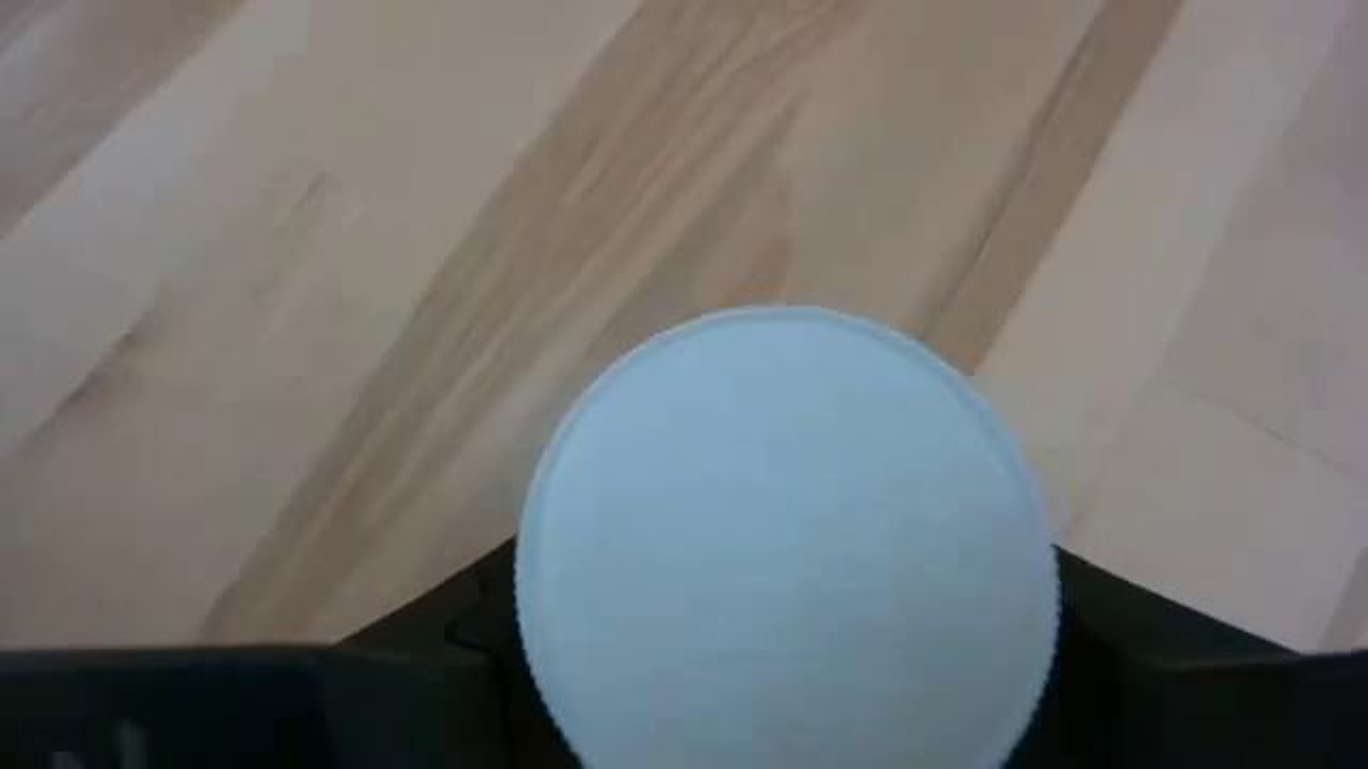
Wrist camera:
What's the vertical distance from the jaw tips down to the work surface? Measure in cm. about 1.7 cm
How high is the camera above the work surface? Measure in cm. about 12.8 cm
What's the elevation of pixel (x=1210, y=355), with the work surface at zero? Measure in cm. about 0.0 cm
